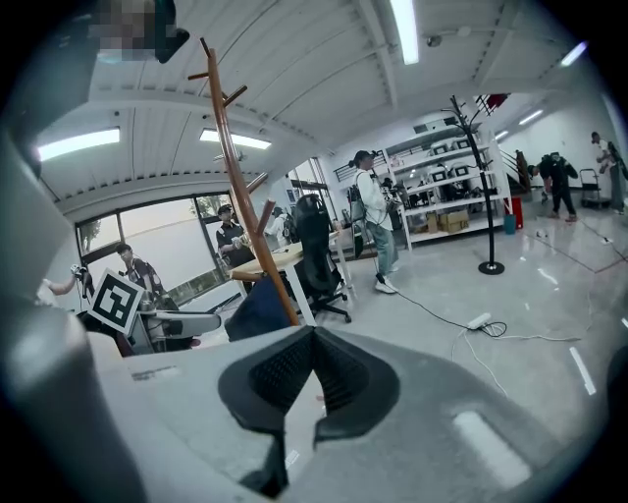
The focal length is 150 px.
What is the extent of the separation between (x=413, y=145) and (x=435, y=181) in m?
0.81

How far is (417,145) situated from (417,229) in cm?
160.3

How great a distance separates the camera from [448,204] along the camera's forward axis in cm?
182.3

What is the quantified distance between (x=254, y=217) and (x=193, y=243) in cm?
347.8

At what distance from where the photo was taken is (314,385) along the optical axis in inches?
32.41

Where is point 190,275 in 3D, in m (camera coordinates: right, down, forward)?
(-2.655, 0.453, 2.601)

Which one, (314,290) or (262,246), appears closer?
(262,246)

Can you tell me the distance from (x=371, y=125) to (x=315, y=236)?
10.839 ft

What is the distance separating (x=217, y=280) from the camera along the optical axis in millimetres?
3039

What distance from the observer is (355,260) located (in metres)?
2.87

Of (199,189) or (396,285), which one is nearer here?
(396,285)

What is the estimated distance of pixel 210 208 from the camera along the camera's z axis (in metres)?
2.98

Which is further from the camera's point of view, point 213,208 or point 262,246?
point 213,208

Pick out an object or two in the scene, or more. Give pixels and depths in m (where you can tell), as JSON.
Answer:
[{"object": "pole", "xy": [239, 186], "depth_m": 0.294}, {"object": "cap", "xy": [259, 308]}]

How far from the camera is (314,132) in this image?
2678 mm

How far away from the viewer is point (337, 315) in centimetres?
141.0

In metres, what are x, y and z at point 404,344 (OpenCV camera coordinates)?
(0.604, 0.609, 0.824)

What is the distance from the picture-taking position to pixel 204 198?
2862mm
